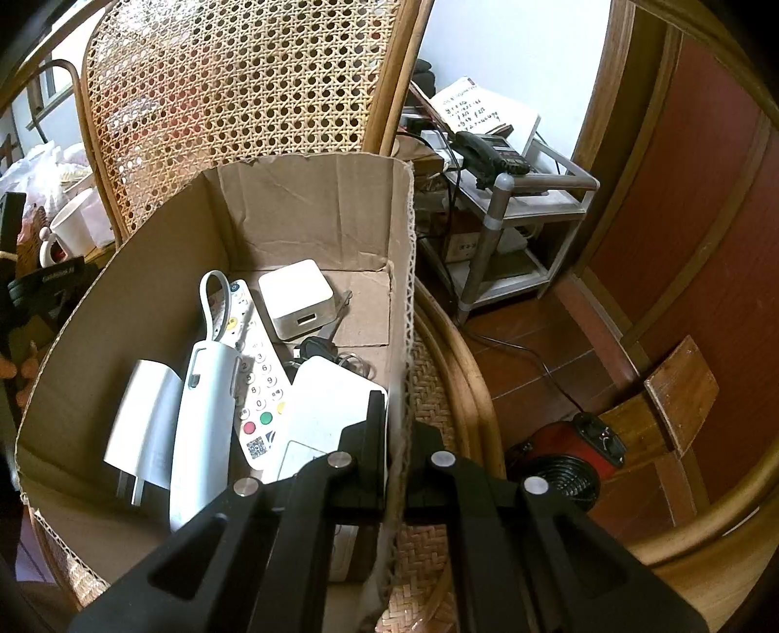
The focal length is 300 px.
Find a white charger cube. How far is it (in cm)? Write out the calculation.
Location: (297, 297)
Opposite edges: (266, 310), (331, 287)
Size in pixels = √((331 − 266)² + (310 − 287)²) = 69 px
True size ≈ 4.6 cm
Distance = focal length × true size ÷ size in pixels = 300 × 4.6 ÷ 69 = 20.0 cm
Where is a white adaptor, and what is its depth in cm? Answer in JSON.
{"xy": [141, 424], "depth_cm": 10.4}
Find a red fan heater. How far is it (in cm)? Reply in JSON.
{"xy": [570, 463], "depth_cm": 40.0}
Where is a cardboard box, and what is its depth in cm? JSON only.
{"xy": [312, 205], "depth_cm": 20.4}
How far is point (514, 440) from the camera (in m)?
0.617
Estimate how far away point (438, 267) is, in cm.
79.3
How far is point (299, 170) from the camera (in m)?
0.184
